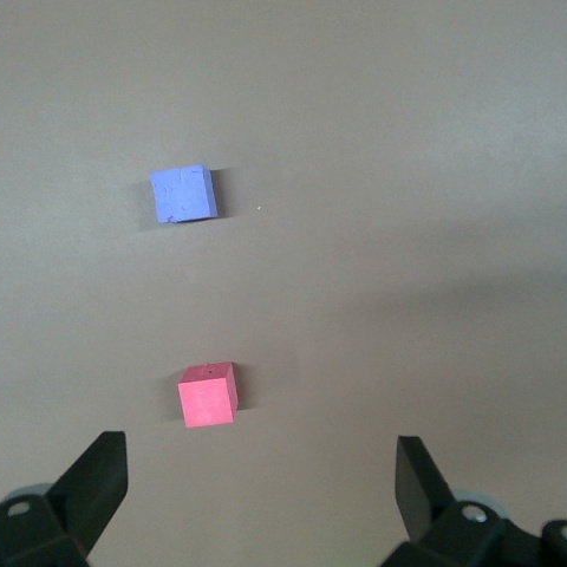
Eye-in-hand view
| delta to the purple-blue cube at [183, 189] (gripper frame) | Left: 0.113 m, up: 0.144 m, forward: 0.374 m. |
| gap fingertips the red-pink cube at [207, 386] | 0.411 m. |
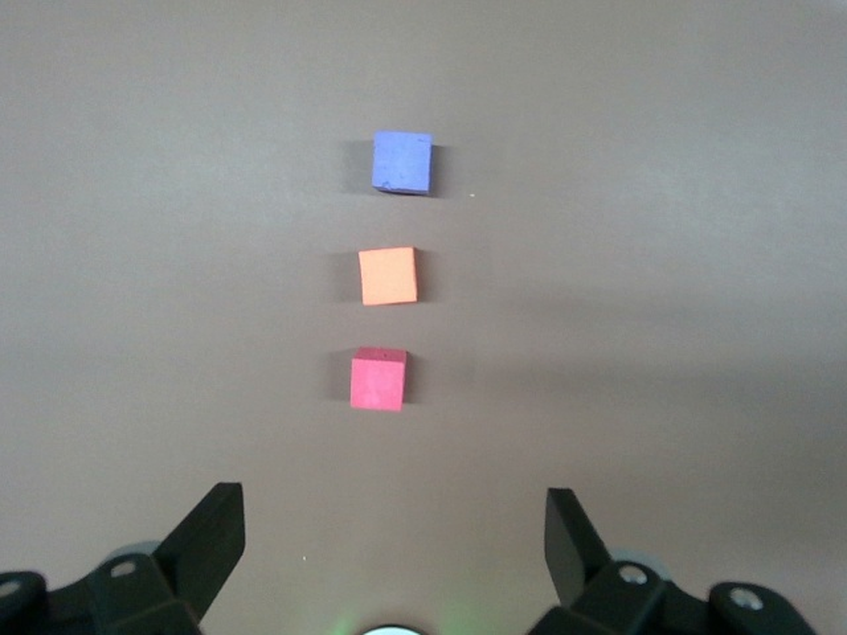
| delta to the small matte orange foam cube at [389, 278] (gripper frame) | Left: 0.032 m, up: 0.076 m, forward: 0.404 m. |
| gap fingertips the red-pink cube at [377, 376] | 0.434 m. |
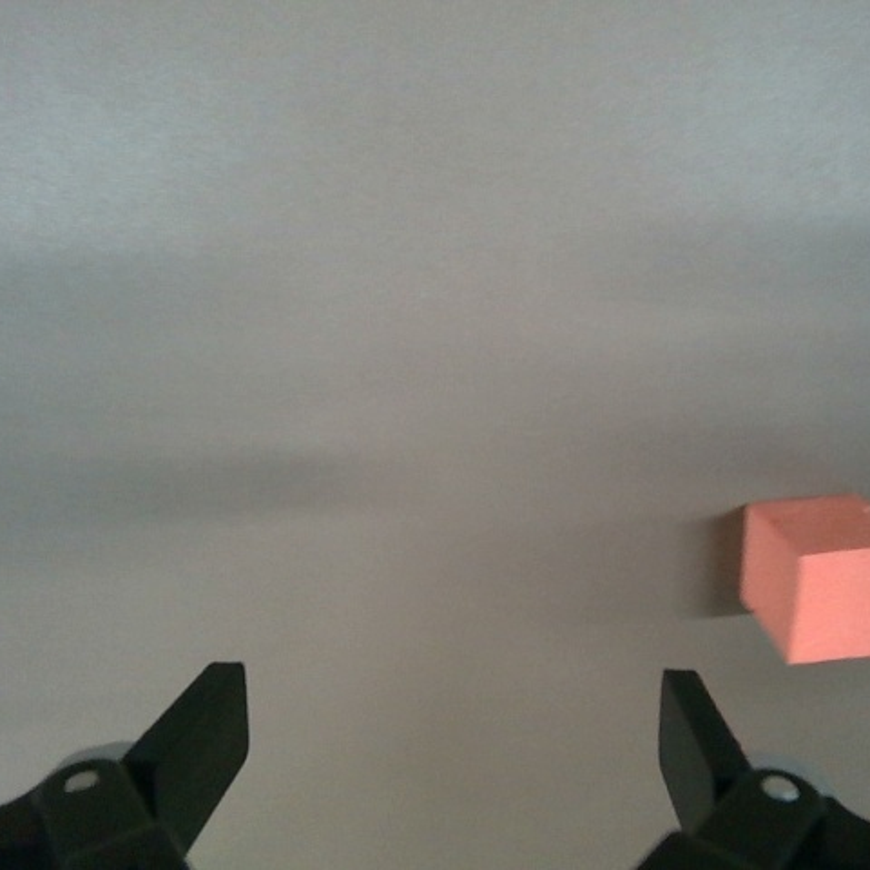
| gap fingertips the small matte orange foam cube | 0.224 m. |
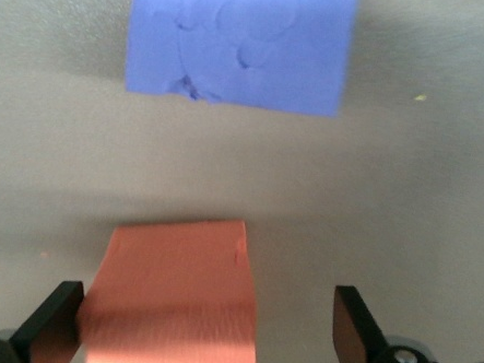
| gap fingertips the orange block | 0.030 m. |
